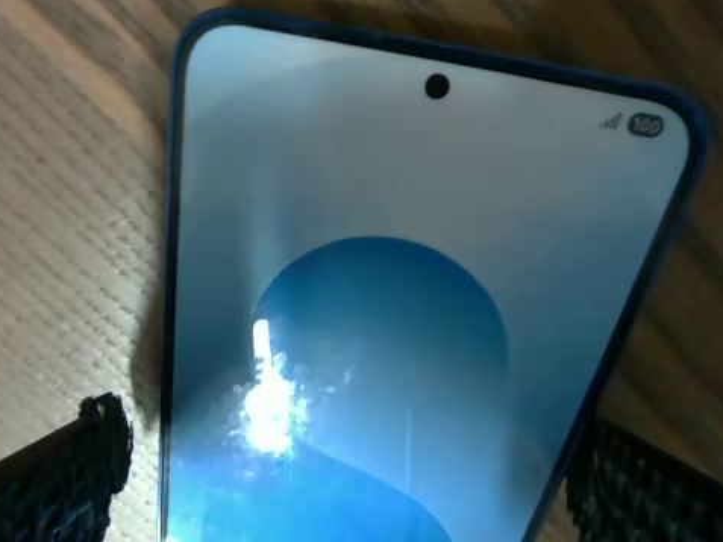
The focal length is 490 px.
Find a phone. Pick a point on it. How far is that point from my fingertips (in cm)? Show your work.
Where the fingertips would meet: pixel (341, 444), depth ~ 9.5 cm
Phone: pixel (431, 188), depth ~ 7.8 cm
Ahead = object depth - fingertip depth = 7.8 - 9.5 = -1.7 cm
Right of the fingertips ~ 1.4 cm
Down from the fingertips ~ -4.7 cm
Straight-line distance = sqrt(ahead**2 + right**2 + down**2) = sqrt((-1.7)**2 + 1.4**2 + (-4.7)**2) = 5.2 cm
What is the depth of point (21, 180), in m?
0.090
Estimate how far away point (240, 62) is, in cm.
7.4
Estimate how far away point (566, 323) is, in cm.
8.4
